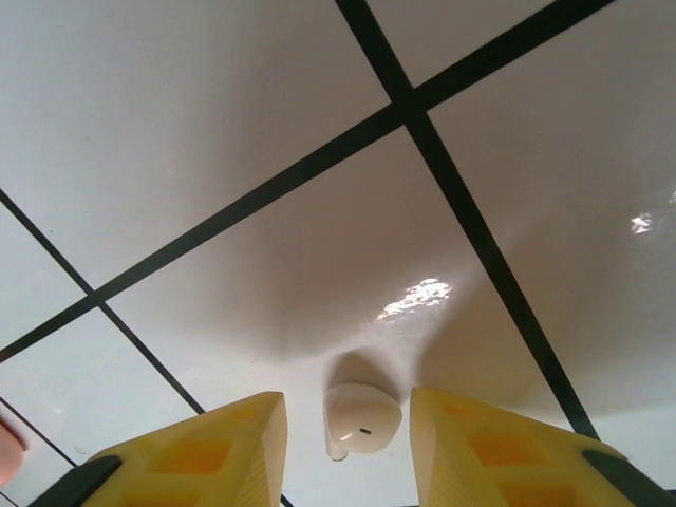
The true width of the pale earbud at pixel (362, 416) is two centimetres.
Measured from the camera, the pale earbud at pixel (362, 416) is nine centimetres away.
